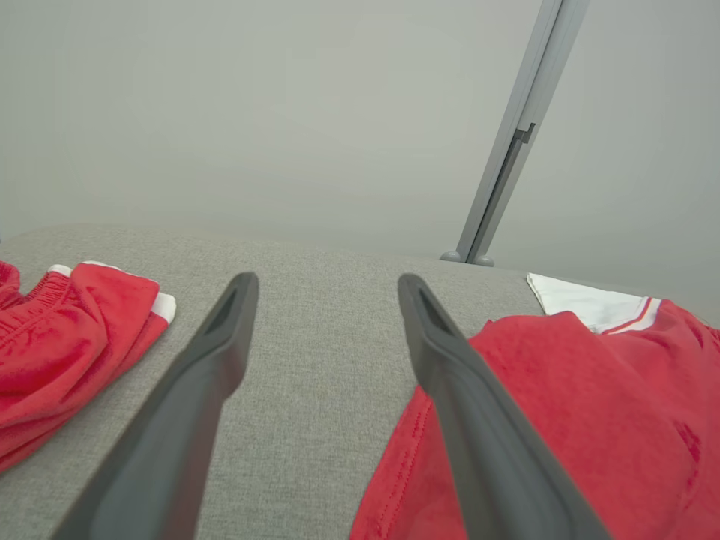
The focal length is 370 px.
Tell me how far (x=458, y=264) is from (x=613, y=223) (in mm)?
491

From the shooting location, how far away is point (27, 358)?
173mm

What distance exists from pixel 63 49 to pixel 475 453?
2.576 ft

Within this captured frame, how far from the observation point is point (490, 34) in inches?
22.21

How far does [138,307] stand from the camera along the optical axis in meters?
0.237

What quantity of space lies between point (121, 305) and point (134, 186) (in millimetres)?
539

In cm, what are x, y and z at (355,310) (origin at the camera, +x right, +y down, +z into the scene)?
(-0.5, 3.4, 31.5)

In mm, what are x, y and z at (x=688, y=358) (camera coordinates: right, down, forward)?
(231, 63, 266)

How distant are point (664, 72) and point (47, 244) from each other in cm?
90.0

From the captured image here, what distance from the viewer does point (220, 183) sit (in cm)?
66.7

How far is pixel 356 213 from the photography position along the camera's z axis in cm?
70.6

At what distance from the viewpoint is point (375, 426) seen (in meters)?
0.221

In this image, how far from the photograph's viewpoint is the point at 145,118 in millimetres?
601

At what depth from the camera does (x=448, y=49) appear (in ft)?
1.875

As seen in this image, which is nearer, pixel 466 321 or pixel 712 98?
pixel 466 321

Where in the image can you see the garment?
[610,420]

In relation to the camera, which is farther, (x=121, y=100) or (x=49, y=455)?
(x=121, y=100)

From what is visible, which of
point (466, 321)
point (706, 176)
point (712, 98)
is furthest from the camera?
point (706, 176)
